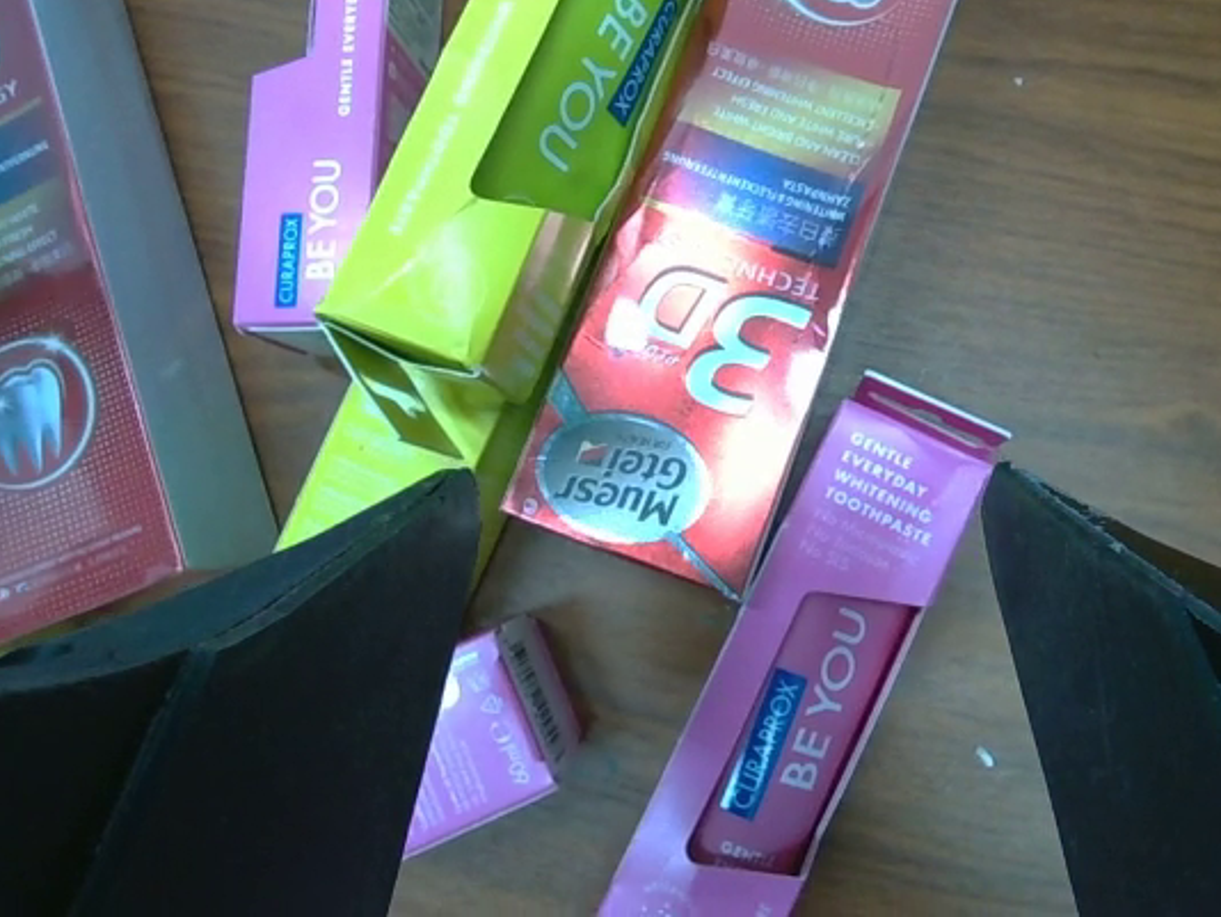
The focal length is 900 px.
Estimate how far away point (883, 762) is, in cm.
22.0
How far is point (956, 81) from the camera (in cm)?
24.3
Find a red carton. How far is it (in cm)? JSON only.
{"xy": [659, 453], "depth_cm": 19.3}
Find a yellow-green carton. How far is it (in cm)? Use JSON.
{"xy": [447, 305], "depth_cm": 15.9}
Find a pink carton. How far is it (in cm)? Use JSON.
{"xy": [767, 755], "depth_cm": 19.3}
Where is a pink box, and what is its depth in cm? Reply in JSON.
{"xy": [506, 732], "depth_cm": 19.3}
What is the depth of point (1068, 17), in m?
0.243
